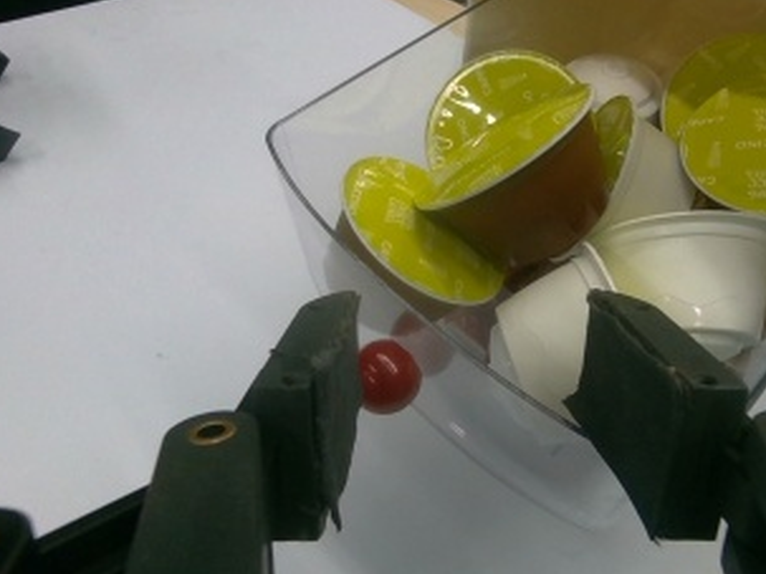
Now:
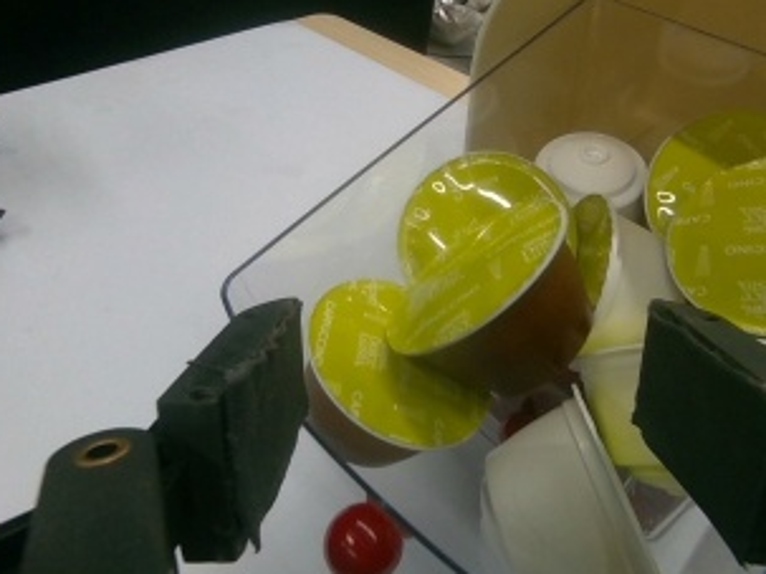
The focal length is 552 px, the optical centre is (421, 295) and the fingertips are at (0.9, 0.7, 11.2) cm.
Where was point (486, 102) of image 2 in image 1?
[511, 24]
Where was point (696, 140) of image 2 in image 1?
[714, 59]
